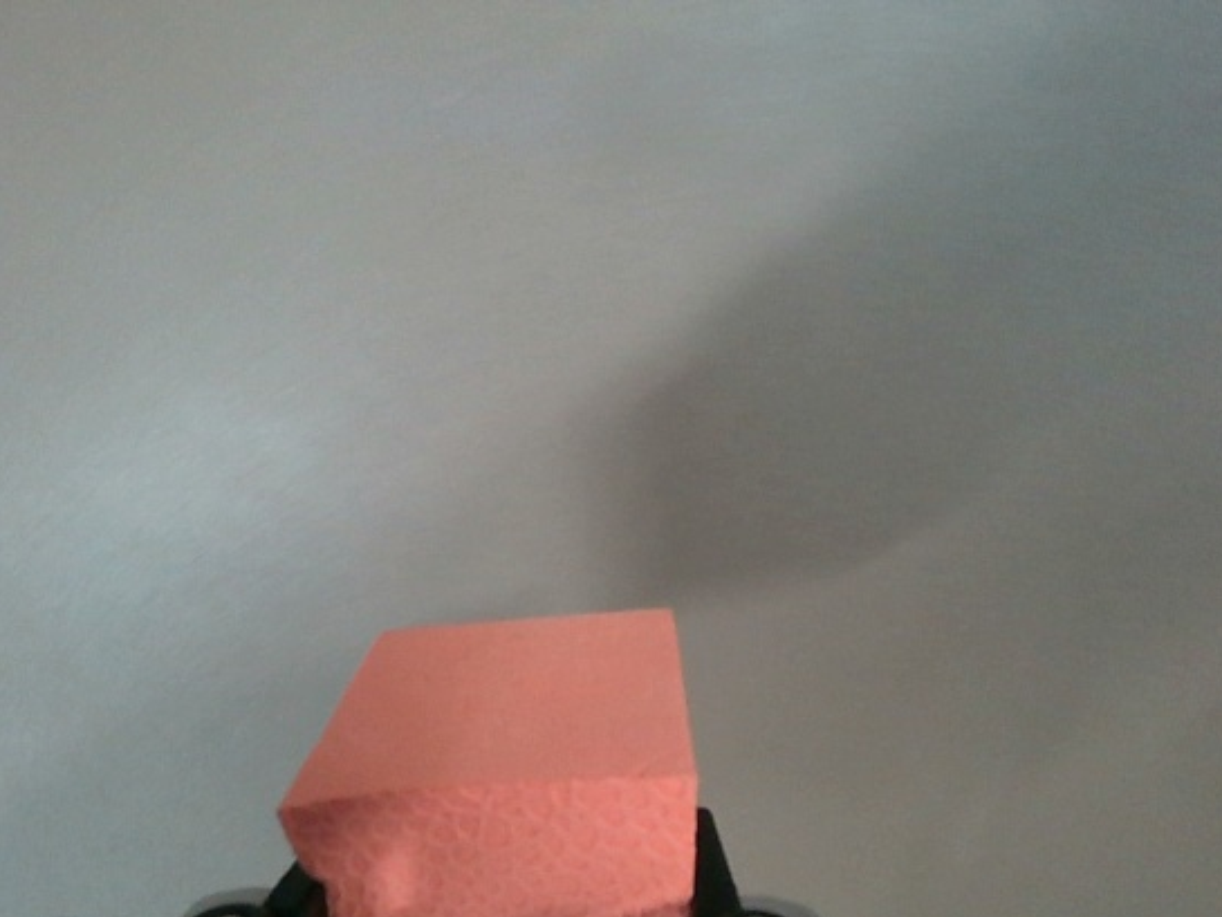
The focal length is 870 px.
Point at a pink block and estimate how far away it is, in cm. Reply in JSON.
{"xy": [487, 808], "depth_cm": 12.0}
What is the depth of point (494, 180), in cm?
24.3
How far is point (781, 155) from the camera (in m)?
0.242
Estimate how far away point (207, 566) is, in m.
0.275
